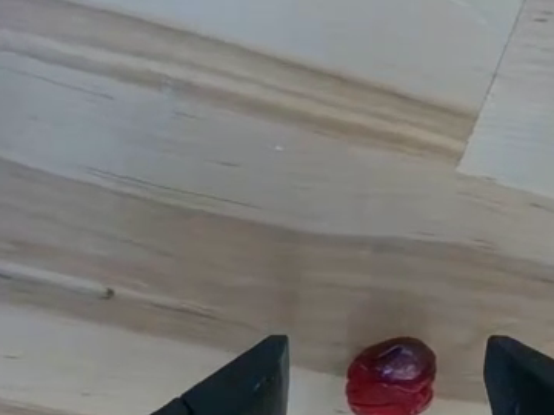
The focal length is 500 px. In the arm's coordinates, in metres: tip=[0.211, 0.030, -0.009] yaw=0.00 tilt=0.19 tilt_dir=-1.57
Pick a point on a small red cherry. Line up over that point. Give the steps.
Small red cherry: pixel (393, 380)
Going straight down, the gripper lands at: (398, 362)
Offset right in the image ≈ -0.002 m
Offset up in the image ≈ 0.000 m
Image right, in the arm's axes = (cos(yaw), sin(yaw)) = (cos(0.00), sin(0.00)) = (1.000, 0.000)
Image up, in the arm's axes = (-sin(yaw), cos(yaw)) = (0.000, 1.000)
Move = offset right * image right + offset up * image up = -0.002 * (1.000, 0.000) + 0.000 * (0.000, 1.000) = (-0.002, 0.000) m
Goal = tip + move = (0.211, 0.030) + (-0.002, 0.000) = (0.209, 0.030) m
Distance to move = sqrt((-0.002)^2 + 0.000^2) = 0.002 m
Lined up before moving (within 0.02 m)? 0.002 < 0.02, so yes
